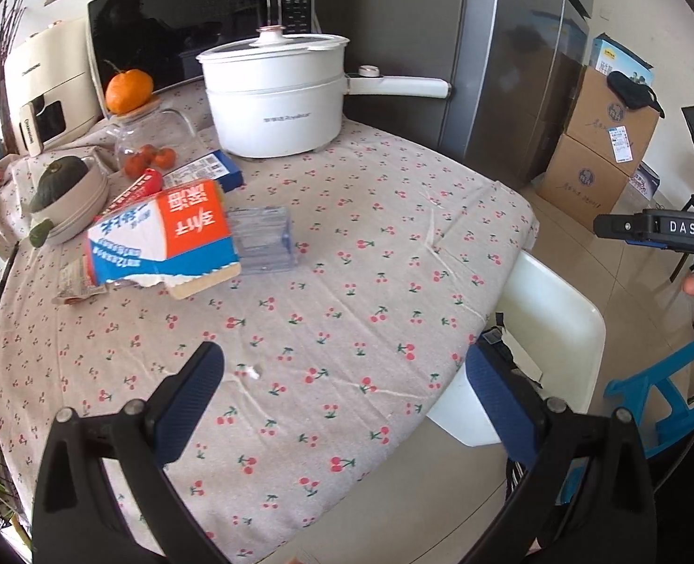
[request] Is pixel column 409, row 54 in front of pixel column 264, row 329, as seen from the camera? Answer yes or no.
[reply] No
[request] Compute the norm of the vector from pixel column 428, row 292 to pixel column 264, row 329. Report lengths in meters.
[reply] About 0.152 metres
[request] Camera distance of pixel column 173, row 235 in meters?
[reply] About 0.192 metres
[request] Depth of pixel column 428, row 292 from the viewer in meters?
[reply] About 0.264 metres
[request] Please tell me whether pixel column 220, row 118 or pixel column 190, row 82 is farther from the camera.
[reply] Pixel column 190, row 82
